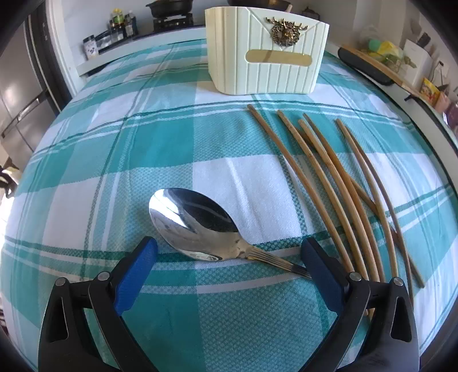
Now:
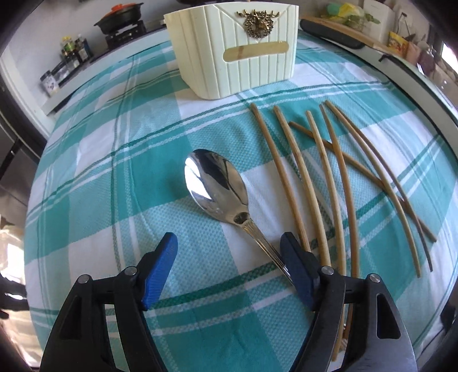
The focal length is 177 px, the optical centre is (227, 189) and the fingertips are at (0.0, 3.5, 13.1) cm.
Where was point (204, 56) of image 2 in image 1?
[228, 51]
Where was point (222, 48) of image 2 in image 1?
[246, 48]
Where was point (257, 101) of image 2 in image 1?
[268, 104]
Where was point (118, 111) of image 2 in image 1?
[143, 85]
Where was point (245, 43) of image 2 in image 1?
[269, 48]
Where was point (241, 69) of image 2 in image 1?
[260, 72]
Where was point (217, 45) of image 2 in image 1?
[241, 44]
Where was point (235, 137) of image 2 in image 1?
[236, 128]
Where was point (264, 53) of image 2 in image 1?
[286, 62]
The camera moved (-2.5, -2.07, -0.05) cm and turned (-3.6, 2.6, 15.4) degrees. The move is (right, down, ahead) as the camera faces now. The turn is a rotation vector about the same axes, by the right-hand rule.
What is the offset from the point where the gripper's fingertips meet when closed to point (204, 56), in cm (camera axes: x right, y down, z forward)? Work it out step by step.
Match in image 1: (228, 51)
Lens distortion: too large to triangulate
Depth ≈ 15.0 cm
Right of the camera ≈ -2.5 cm
Down from the camera ≈ -14.4 cm
From the fingertips = (right, down, depth) − fingertips = (-2.5, -14.4, 15.0) − (0.0, 3.5, 13.1) = (-2.5, -17.9, 1.9) cm
Would closing now pinch that exact spot? no
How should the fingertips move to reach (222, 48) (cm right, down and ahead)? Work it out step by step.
Match in image 1: (246, 48)
Lens distortion: too large to triangulate
Depth ≈ 14.7 cm
Right of the camera ≈ -0.6 cm
Down from the camera ≈ -15.2 cm
From the fingertips = (right, down, depth) − fingertips = (-0.6, -15.2, 14.7) − (0.0, 3.5, 13.1) = (-0.6, -18.7, 1.6) cm
Would closing now pinch that exact spot? no
